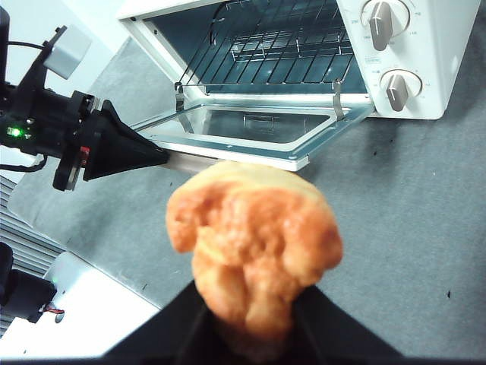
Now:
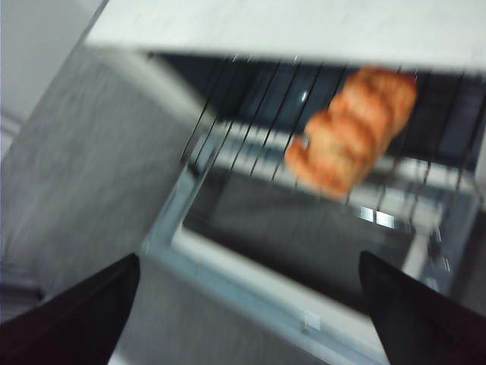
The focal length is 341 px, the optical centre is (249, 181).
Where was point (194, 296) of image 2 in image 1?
hidden
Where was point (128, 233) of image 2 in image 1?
[135, 188]
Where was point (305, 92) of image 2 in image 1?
[270, 69]
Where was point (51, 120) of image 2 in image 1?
hidden
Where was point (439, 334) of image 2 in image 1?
on the gripper
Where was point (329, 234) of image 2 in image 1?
hidden
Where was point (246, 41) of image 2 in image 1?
out of view
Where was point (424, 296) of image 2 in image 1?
on the gripper
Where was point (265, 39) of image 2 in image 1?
out of view
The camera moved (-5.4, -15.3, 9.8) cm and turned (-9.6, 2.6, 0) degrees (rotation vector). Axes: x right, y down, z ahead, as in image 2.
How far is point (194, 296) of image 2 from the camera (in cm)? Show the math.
Same point in image 1: hidden, so can't triangulate
Depth ≈ 38.0 cm
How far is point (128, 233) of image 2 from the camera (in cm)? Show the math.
Same point in image 1: (135, 188)
Lens distortion: small
Corrected for the turn = (135, 188) rotated by (9.6, -2.6, 0) degrees = (116, 130)
Disparity in y = 130 − 233 = -103 px
Pixels from centre = 130 − 181 = -51 px
Depth = (focal length × move down − pixels from centre × move ahead) / disparity = (341 × (-15.3) − (-51) × 9.8) / (-103) = (-5217.3 − (-499.8)) / (-103) = -4717.5 / (-103) = 45.8 cm
